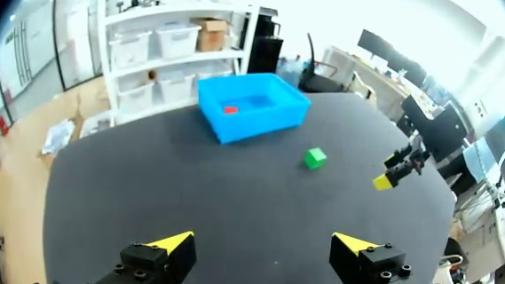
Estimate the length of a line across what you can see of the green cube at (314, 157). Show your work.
Real span ≈ 4.8 cm
Edge pixels: (305, 167), (322, 150)
Span in pixels = √((322 − 305)² + (167 − 150)²) = 24 px
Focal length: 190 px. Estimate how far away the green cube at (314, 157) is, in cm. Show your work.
Distance = focal length × real span / span in pixels = 190 × 4.8 / 24 = 38.0 cm
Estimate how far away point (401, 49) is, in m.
1.842
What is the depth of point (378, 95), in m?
2.475
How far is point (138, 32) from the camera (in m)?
0.812
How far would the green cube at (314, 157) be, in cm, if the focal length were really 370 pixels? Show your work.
Distance = focal length × real span / span in pixels = 370 × 4.8 / 24 = 74.0 cm
